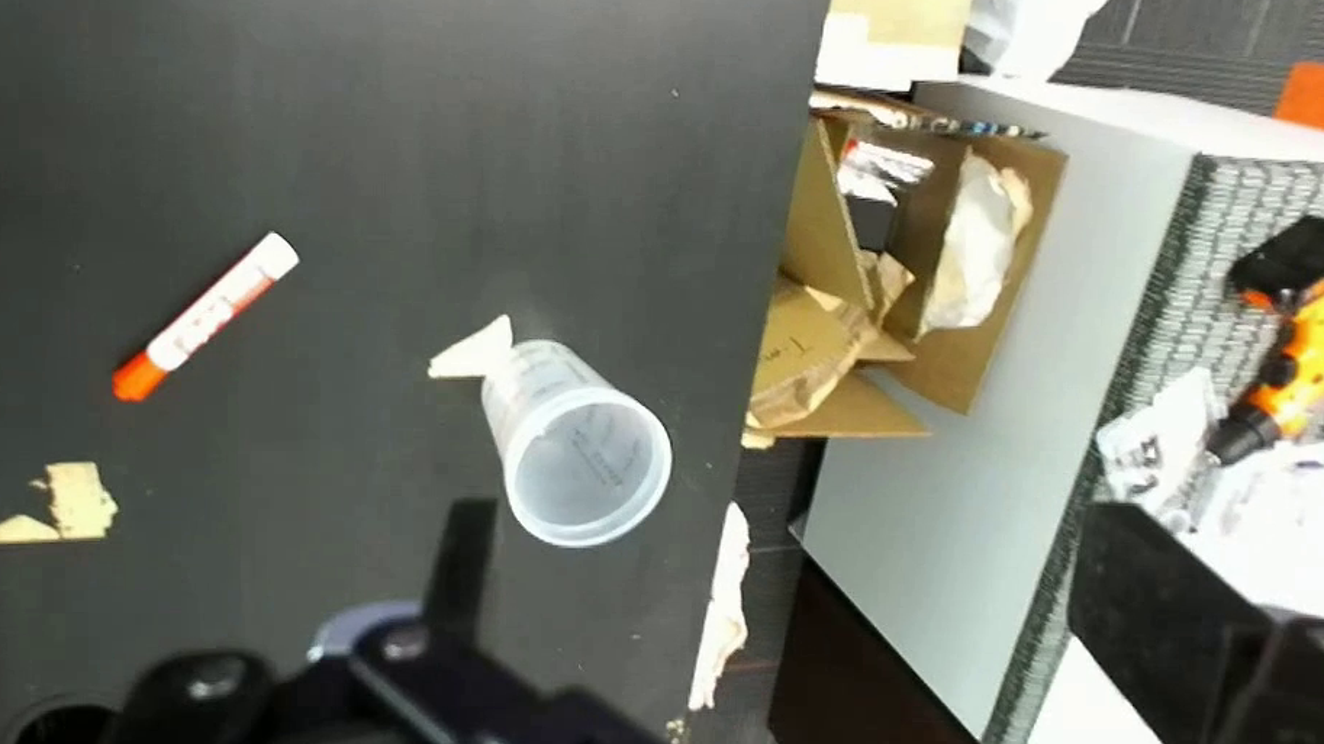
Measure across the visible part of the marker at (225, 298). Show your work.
Physical span ~ 12.7 cm
Edge pixels: (116, 396), (288, 244)
Apparent span = sqrt((288 - 116)**2 + (396 - 244)**2) = 230 px
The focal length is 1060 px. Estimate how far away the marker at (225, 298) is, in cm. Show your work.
Distance from the camera = focal length * physical span / apparent span = 1060 * 12.7 / 230 = 58.5 cm
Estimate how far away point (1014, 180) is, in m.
1.220
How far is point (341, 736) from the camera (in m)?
0.111
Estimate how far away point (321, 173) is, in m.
0.573
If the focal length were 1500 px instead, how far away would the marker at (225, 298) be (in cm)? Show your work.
Distance from the camera = focal length * physical span / apparent span = 1500 * 12.7 / 230 = 82.8 cm
